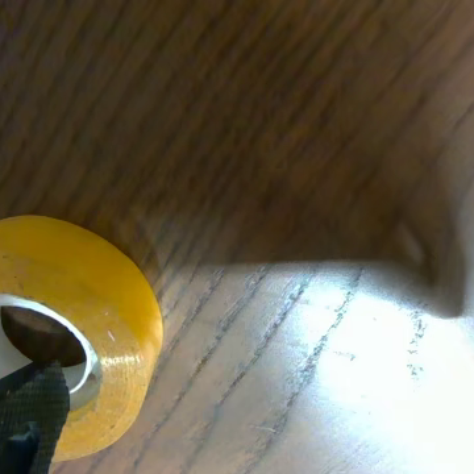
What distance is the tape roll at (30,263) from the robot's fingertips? 5.5 cm.
